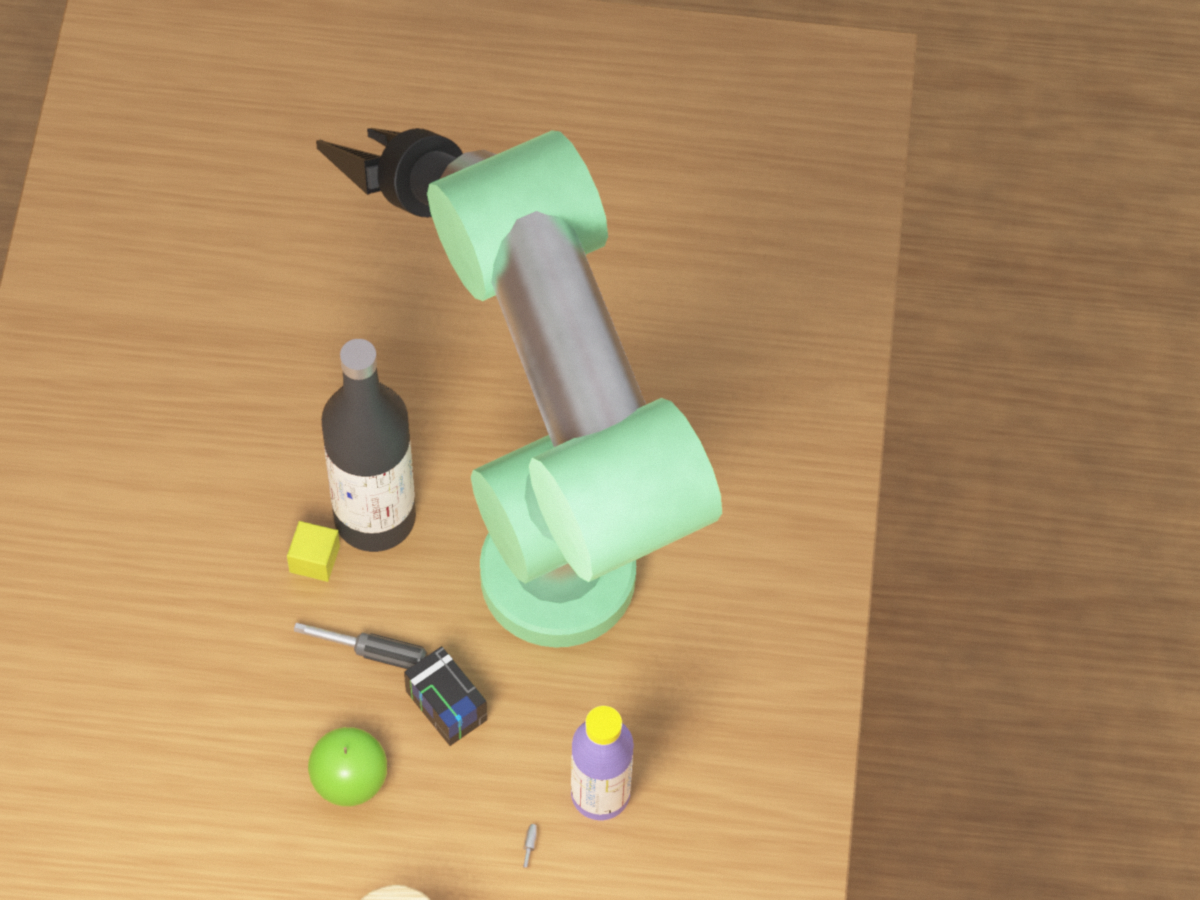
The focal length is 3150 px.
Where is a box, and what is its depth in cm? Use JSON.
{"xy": [445, 696], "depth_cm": 277.9}
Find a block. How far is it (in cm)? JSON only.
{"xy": [313, 551], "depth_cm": 285.3}
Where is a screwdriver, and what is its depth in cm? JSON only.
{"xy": [371, 646], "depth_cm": 282.7}
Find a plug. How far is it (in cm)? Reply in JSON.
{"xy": [529, 842], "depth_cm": 275.4}
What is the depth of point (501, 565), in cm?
285.1
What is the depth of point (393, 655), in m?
2.823
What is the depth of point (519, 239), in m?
2.612
